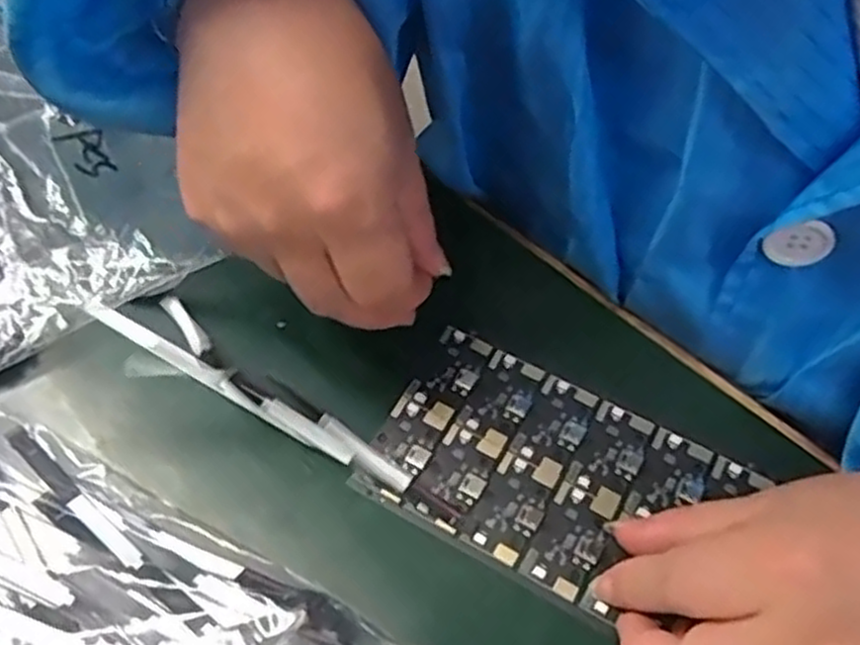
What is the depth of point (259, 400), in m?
0.28
